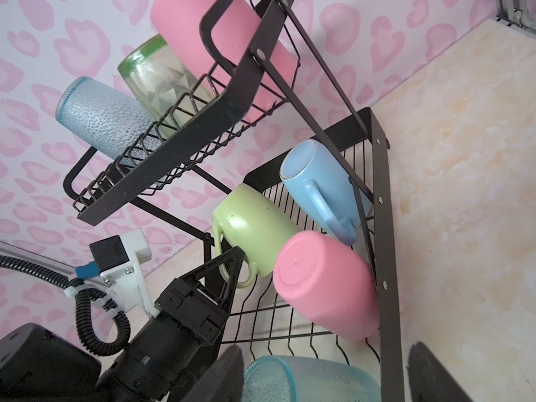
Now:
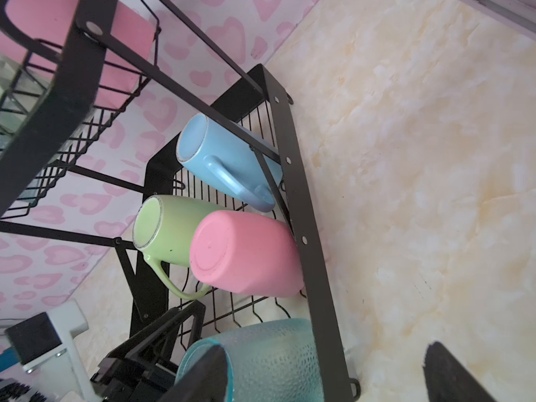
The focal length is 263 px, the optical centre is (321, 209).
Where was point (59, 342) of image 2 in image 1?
moved
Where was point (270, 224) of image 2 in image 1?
[355, 258]
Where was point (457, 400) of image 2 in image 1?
on the gripper
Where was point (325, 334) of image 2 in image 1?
[392, 399]
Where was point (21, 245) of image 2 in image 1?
[132, 219]
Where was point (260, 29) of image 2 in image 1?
[370, 79]
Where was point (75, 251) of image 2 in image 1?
[166, 236]
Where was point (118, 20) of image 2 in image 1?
[275, 52]
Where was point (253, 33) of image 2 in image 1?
[363, 81]
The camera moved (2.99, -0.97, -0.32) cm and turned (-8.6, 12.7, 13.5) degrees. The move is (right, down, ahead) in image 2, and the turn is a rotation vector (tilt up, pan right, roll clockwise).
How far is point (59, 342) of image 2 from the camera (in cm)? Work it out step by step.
In image 1: it moved, so can't triangulate
Estimated depth ≈ 22.1 cm
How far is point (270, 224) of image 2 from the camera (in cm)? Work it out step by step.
In image 1: (355, 258)
Lens distortion: small
Corrected for the turn = (355, 258) rotated by (8.6, -12.7, -13.5) degrees = (302, 216)
Parallax in x = 302 - 270 = 32 px
Pixels from centre = 302 - 321 = -19 px
Depth = (focal length × move right - pixels from centre × move ahead) / parallax = (263 × 2.99 - (-19) × (-0.32)) / 32 = (786.37 - 6.08) / 32 = 780.29 / 32 = 24.4 cm
